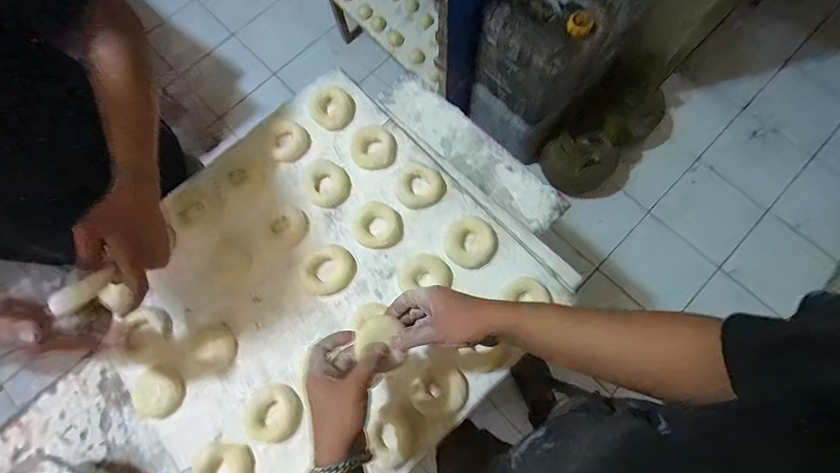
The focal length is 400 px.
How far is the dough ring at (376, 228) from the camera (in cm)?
62.2
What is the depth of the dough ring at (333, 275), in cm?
61.0
